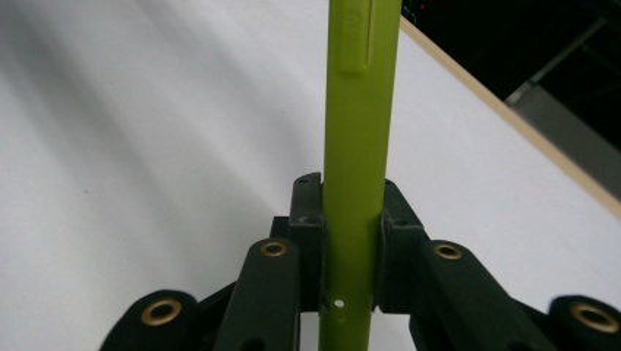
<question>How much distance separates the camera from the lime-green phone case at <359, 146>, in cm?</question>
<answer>Its depth is about 7.4 centimetres.</answer>
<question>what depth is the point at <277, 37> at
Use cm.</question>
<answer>Somewhere near 27.7 centimetres.</answer>
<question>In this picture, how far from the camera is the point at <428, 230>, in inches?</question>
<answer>I'd say 8.3 inches.</answer>
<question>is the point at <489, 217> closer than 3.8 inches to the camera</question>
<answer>no</answer>
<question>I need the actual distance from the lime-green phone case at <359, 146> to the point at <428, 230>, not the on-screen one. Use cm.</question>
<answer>Around 15.8 centimetres.</answer>
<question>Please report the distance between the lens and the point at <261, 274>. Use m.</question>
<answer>It's roughly 0.061 metres from the lens.</answer>
